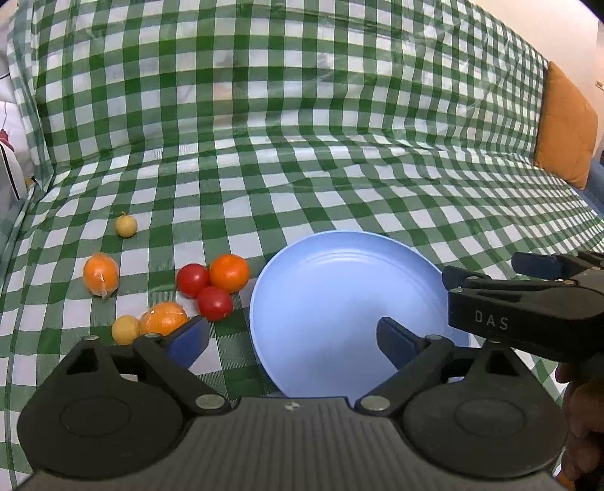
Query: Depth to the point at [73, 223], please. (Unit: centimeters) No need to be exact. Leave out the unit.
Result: 28
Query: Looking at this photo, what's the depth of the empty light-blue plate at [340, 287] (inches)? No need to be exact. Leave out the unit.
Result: 11
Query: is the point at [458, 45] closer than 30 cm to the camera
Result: No
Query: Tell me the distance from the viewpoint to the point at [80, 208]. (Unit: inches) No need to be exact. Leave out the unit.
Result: 12
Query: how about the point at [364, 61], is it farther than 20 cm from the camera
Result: Yes
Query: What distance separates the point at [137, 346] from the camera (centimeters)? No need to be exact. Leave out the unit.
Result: 8
